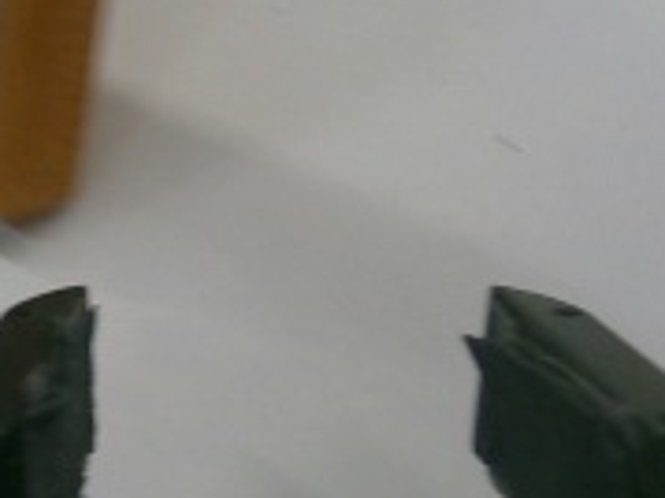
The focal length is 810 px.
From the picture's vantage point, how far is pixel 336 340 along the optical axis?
16.5cm

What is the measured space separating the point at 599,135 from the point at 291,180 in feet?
0.248

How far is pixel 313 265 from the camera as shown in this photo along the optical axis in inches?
7.01

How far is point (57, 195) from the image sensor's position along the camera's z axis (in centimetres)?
18.7

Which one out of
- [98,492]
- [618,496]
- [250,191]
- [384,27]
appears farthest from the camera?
[384,27]

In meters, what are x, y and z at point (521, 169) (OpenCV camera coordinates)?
(0.043, -0.018, 0.200)

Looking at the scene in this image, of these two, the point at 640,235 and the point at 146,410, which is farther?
the point at 640,235

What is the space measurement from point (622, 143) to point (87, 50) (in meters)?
0.128

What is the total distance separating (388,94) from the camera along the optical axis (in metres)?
0.218

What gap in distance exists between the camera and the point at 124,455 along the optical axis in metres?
0.145

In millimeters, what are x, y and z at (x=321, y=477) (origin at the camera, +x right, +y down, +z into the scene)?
(-2, 41, 144)

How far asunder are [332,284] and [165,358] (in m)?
0.039

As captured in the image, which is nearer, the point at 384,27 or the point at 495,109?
the point at 495,109

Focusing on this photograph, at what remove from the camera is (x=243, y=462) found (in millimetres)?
145

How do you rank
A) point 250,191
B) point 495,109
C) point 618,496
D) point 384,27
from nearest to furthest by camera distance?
point 618,496 → point 250,191 → point 495,109 → point 384,27

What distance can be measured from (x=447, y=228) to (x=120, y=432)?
85 millimetres

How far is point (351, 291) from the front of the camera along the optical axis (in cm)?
17.3

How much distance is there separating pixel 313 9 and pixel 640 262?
0.399 feet

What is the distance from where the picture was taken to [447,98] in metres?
0.218

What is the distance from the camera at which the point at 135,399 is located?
15.4cm

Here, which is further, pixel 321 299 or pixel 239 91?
pixel 239 91

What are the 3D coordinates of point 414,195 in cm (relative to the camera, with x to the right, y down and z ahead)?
(1.8, -1.2, 19.3)

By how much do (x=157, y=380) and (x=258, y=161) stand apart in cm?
6.7
